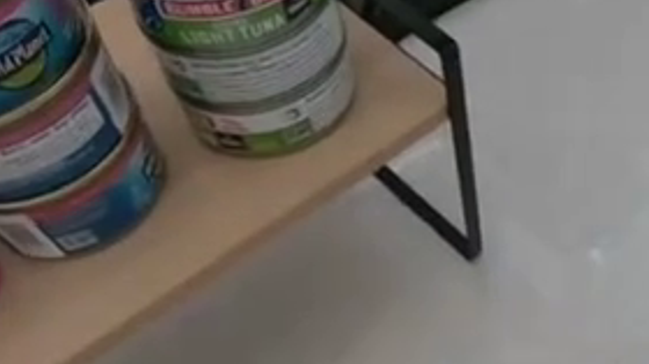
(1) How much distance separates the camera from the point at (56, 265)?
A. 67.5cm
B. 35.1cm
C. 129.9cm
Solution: B
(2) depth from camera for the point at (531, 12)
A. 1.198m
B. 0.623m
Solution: B
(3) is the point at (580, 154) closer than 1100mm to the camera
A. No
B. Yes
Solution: B
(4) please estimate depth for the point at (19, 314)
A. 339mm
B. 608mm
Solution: A
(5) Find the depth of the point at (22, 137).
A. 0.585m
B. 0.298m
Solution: B
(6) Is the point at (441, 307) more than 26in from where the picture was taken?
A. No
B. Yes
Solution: A
